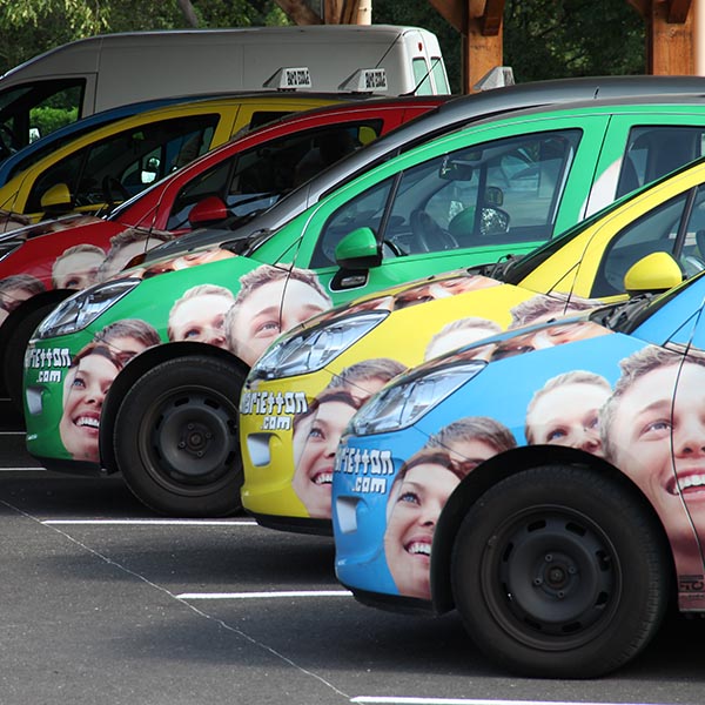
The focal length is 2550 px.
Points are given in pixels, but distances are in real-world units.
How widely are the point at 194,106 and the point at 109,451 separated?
6758 millimetres

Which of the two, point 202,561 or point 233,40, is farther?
point 233,40

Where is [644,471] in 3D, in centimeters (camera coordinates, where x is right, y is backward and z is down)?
(83, -720, 34)

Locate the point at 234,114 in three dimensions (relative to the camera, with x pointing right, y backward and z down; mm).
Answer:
(-844, -18203, -1701)

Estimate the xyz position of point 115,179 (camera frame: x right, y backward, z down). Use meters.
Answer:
(-1.75, -18.82, -1.28)

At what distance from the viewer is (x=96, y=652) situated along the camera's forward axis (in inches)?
318

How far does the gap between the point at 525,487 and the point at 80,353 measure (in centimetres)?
480

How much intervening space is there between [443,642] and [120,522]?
3650mm

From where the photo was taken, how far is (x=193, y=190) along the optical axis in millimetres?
14930

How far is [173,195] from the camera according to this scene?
14.9 m

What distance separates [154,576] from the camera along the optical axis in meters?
9.85

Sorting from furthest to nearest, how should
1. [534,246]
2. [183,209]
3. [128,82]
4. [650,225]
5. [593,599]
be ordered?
[128,82]
[183,209]
[534,246]
[650,225]
[593,599]

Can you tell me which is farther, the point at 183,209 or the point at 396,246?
the point at 183,209

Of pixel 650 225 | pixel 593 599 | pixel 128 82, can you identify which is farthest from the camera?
pixel 128 82

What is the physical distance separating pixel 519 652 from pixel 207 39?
17531 millimetres

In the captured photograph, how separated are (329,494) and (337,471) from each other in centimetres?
160

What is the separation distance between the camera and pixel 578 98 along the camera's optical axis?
1192cm

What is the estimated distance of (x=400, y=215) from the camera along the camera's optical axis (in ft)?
35.8

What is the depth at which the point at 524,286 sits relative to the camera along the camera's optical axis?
30.4ft

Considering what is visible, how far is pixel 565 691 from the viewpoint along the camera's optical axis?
24.0ft

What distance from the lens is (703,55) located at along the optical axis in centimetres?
2500

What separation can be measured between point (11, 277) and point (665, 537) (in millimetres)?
8733
